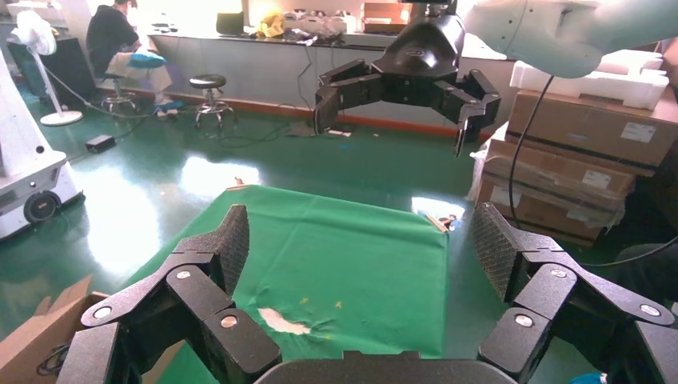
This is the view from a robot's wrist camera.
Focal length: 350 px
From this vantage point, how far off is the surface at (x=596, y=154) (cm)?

101.9 centimeters.

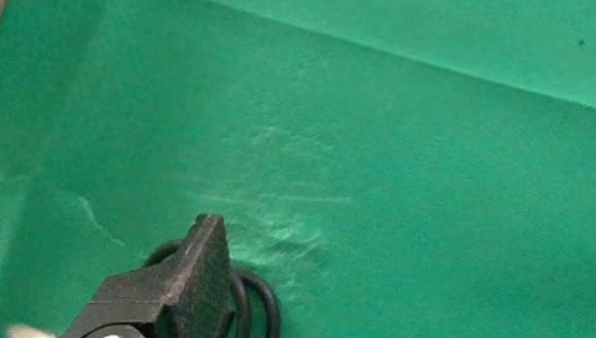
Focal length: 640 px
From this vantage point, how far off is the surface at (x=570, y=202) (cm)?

27.7 centimeters.

